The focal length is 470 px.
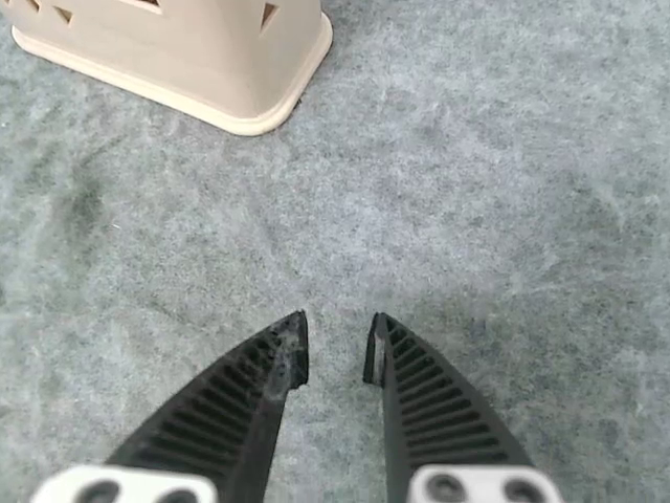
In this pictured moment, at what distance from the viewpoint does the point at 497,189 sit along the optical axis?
18.3cm

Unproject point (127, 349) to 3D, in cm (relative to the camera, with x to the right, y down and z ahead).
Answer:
(-7.6, 3.4, 16.5)

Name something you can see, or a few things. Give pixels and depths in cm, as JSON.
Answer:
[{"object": "basket", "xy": [177, 51], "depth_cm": 16.7}]

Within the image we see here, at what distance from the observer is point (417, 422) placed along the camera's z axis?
0.093 meters

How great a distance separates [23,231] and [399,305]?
5.78 inches

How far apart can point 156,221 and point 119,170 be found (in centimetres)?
2.9

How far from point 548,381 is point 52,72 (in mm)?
239

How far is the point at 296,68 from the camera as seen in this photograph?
0.195 metres

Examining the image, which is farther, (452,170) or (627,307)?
(452,170)

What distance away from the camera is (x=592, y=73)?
199 millimetres

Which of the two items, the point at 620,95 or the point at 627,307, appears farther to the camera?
the point at 620,95

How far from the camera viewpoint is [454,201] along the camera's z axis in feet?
0.597

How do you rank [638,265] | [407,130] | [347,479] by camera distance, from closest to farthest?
[347,479] → [638,265] → [407,130]

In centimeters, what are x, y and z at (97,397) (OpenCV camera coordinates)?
(-8.3, 4.9, 15.9)

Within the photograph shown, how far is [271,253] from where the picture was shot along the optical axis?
0.177 m

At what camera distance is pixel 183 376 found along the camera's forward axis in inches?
6.33

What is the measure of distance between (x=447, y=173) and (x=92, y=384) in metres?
0.149

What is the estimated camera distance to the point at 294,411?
15.6 centimetres
